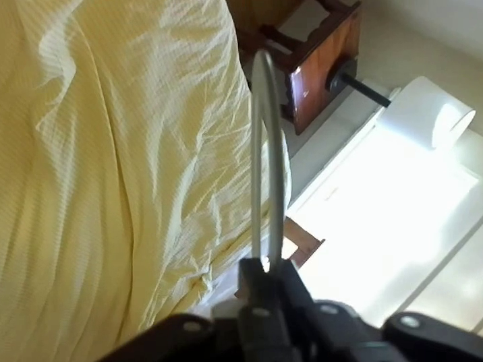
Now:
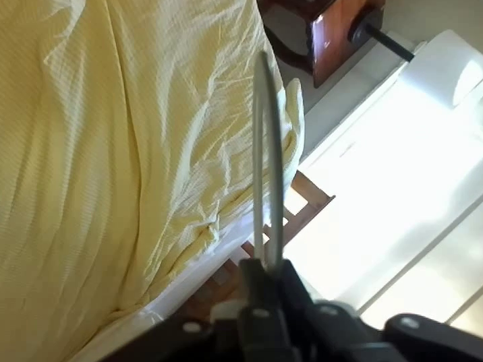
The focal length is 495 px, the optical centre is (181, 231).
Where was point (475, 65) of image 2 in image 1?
[451, 108]
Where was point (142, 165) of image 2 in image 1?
[134, 221]
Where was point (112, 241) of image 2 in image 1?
[105, 299]
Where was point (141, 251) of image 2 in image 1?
[135, 307]
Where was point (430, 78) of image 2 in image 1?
[408, 122]
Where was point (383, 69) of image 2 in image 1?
[361, 114]
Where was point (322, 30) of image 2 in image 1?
[301, 81]
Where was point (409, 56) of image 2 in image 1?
[386, 102]
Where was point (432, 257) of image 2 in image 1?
[425, 296]
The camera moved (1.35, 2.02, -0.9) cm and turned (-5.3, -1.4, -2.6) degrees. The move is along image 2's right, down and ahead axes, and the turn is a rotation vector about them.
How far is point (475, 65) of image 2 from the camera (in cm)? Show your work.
Match in image 1: (451, 108)
Lens distortion: small
Without the rotation = (451, 108) rotated by (5.3, 1.4, 2.6) degrees = (481, 69)
Disparity in x = 481 - 475 = 6 px, too small to triangulate
Estimated depth ≈ 178.0 cm
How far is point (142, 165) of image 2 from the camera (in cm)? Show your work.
Match in image 1: (134, 221)
Lens distortion: small
Without the rotation = (134, 221) rotated by (5.3, 1.4, 2.6) degrees = (147, 173)
Disparity in y = 173 - 165 = 8 px, too small to triangulate
Estimated depth ≈ 107.8 cm
